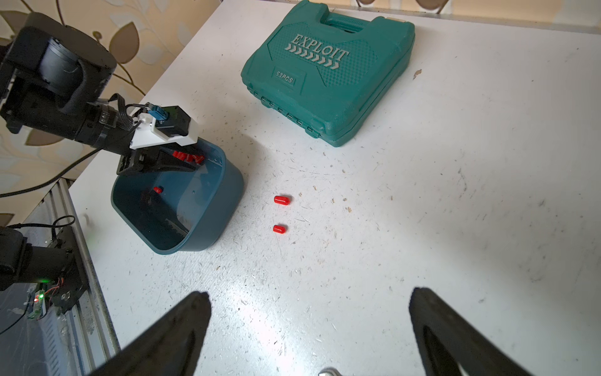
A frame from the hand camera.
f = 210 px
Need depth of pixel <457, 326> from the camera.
It's roughly 6.7 cm from the lens.
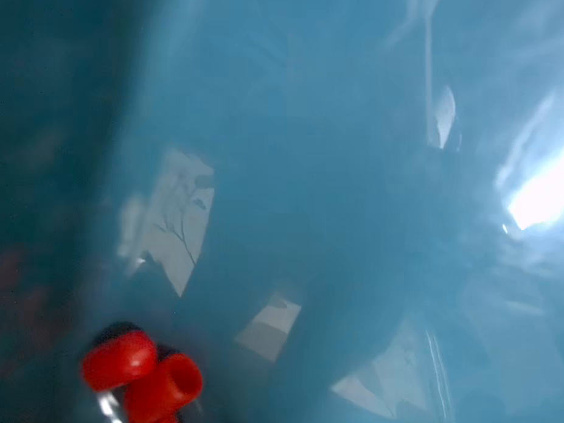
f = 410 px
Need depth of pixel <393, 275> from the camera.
It's roughly 7.2 cm from the lens.
